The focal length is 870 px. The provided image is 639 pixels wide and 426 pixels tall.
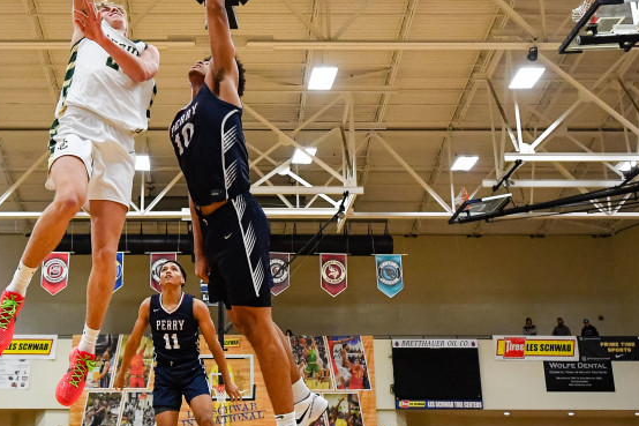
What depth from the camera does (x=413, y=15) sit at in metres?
16.6

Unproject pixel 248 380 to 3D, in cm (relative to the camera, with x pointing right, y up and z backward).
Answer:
(-196, -453, -2378)

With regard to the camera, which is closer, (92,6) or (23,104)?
(92,6)

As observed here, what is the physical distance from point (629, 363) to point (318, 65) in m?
13.9

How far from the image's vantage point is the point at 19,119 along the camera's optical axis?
66.0 feet

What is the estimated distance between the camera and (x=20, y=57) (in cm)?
1733

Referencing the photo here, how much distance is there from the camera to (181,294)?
7.00 meters

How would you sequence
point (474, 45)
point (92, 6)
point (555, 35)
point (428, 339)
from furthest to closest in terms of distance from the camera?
point (428, 339)
point (555, 35)
point (474, 45)
point (92, 6)

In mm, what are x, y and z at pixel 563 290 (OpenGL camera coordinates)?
(7720, -2440, -29168)

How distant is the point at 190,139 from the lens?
4.15m

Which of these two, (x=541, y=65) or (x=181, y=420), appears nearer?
(x=541, y=65)

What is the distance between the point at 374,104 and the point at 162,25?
607 centimetres

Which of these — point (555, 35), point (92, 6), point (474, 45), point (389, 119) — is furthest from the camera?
point (389, 119)

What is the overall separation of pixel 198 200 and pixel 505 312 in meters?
25.6

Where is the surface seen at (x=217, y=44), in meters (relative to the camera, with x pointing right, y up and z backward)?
(-0.49, 0.81, -4.11)

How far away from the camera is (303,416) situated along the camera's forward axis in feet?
15.1

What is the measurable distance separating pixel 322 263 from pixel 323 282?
0.64 m

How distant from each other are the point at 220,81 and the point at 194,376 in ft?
11.5

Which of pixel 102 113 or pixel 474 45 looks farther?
pixel 474 45

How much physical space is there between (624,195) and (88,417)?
14855mm

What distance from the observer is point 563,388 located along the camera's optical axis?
2524 centimetres

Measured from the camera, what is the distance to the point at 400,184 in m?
25.9

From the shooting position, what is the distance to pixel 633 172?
17.9 meters
